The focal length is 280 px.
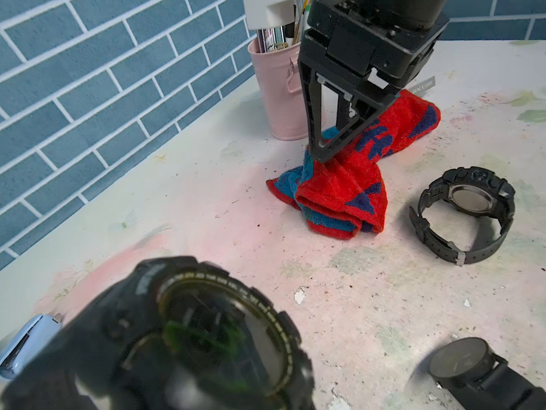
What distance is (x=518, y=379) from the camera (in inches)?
5.54

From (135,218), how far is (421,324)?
1.207 feet

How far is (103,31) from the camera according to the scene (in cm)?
46.5

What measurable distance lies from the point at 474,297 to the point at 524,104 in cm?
27.9

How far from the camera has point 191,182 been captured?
425mm

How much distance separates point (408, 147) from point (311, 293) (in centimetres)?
21.9

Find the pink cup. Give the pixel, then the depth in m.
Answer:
[277,89], 0.379 m

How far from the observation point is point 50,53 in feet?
1.393

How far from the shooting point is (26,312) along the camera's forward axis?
32.9cm

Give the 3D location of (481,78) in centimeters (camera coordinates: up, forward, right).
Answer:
(16.9, 41.4, 30.2)

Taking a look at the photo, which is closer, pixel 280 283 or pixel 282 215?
pixel 280 283

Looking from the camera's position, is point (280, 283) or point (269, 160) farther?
point (269, 160)

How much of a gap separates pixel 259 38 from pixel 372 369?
0.380 metres

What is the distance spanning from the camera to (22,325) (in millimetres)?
317

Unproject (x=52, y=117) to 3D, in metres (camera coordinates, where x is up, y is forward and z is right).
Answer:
(0.118, 0.441, -0.323)

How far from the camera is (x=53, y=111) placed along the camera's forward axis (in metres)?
0.440

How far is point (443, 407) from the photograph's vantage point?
17.0 centimetres

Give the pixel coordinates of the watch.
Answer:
[221, 347]

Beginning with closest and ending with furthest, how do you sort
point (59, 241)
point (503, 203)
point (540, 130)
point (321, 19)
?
1. point (321, 19)
2. point (503, 203)
3. point (540, 130)
4. point (59, 241)
